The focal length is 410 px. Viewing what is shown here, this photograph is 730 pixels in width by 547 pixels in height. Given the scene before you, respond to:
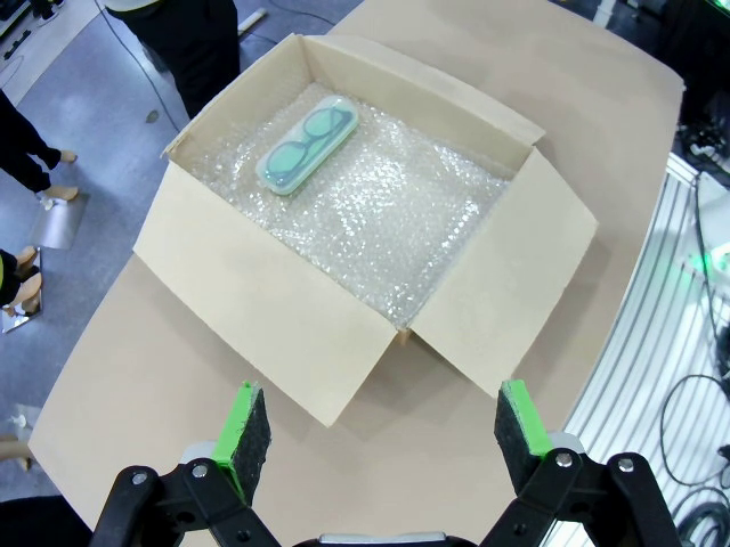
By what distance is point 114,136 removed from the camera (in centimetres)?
176.6

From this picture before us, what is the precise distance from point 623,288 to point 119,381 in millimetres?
683

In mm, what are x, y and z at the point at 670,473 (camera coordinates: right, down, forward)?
(522, 331, 511)

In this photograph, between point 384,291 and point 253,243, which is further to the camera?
point 384,291

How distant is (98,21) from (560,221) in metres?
3.365

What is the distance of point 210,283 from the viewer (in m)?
0.441

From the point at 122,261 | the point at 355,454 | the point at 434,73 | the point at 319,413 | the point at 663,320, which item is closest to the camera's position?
the point at 319,413

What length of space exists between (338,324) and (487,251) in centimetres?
16.0

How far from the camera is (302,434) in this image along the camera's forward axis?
1.479 feet

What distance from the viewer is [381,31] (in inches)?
24.51

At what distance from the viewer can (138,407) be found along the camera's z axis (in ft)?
1.552

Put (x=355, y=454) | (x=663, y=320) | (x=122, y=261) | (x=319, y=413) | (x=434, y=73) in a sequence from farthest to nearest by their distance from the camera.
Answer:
(x=122, y=261), (x=663, y=320), (x=434, y=73), (x=355, y=454), (x=319, y=413)

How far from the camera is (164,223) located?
46.4cm

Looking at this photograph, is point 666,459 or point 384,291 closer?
point 384,291

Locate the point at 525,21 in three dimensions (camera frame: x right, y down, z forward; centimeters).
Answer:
(29.4, -47.5, 61.5)

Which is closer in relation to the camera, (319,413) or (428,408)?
(319,413)

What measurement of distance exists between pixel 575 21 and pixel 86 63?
2.819 m

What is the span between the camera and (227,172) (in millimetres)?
533

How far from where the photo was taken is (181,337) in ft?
1.623

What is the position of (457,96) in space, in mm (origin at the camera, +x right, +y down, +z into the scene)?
(113, -222, 459)

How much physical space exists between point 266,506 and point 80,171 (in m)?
2.042

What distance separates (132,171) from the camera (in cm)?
167.6

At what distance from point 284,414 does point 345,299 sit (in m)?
0.173
